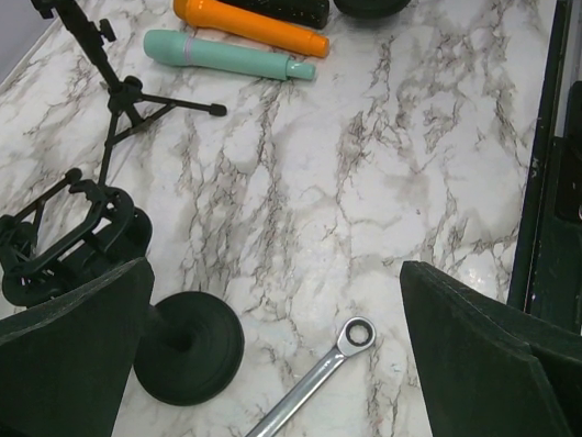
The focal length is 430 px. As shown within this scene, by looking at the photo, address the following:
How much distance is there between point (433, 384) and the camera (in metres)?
0.117

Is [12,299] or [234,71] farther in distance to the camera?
[234,71]

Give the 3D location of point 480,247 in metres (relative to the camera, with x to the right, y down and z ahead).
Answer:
(0.201, 0.031, 0.452)

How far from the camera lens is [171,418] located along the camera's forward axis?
1.321 ft

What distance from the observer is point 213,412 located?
403mm

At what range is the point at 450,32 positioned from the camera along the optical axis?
59.5cm

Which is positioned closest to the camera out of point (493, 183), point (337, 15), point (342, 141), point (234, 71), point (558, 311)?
point (558, 311)

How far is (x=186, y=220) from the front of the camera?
0.497 m

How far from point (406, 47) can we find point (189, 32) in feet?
1.038

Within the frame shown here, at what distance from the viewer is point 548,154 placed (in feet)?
1.629

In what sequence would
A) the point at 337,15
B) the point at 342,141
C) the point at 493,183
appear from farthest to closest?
the point at 337,15 → the point at 342,141 → the point at 493,183

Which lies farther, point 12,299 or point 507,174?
point 507,174

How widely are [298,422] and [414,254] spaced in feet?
0.670

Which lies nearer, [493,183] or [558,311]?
[558,311]

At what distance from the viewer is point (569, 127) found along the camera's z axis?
1.648 ft

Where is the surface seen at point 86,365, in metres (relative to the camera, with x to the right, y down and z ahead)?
(-0.049, 0.035, 0.102)

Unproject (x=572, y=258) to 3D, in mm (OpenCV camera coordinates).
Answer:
(292, 42, 438)

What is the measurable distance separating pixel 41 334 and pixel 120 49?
2.112 feet

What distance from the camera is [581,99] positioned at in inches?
20.47

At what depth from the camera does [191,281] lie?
0.463 m

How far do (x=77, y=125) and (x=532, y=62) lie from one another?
610mm

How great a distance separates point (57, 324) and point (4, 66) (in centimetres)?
69.9

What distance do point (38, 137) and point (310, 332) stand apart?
0.441m
